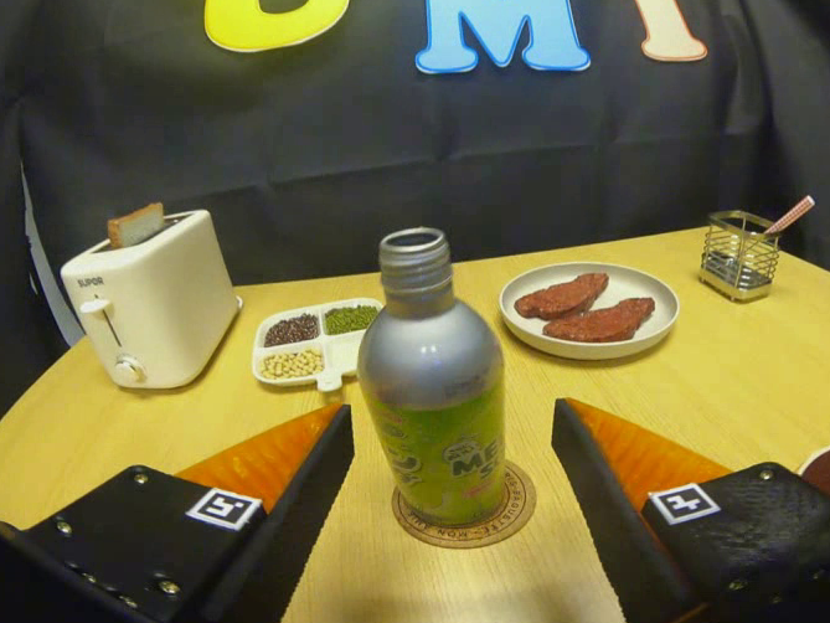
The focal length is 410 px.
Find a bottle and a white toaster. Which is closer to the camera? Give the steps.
Bottle: pixel (427, 350), depth ≈ 12.7 cm
White toaster: pixel (151, 294), depth ≈ 27.4 cm
Comparison: 12.7 < 27.4
Answer: bottle
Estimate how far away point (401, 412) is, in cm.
12.8
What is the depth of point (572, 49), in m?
0.645
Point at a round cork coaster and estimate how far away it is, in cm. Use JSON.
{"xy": [483, 534], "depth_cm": 17.4}
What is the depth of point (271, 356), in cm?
35.5
